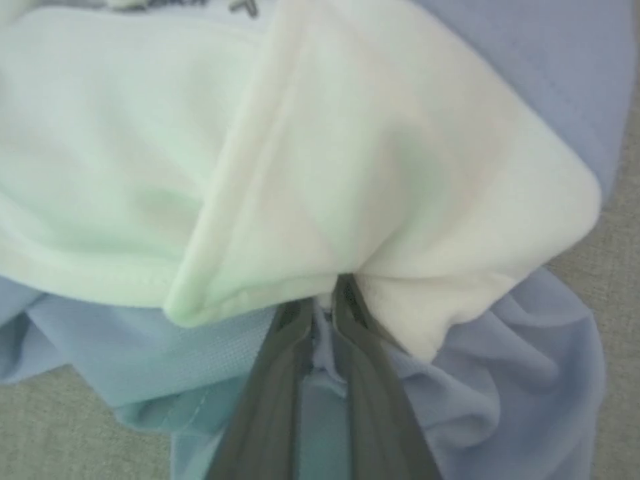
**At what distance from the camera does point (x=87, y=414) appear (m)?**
Somewhere near 0.117 m.

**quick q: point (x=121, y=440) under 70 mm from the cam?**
No.

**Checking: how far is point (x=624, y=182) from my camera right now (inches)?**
The camera is 4.6 in from point (x=624, y=182).

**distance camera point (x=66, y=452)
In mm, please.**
Maybe 117 mm.

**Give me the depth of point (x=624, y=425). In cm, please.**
Somewhere near 11.1 cm.

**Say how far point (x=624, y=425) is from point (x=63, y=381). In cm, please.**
Just about 20.0 cm.

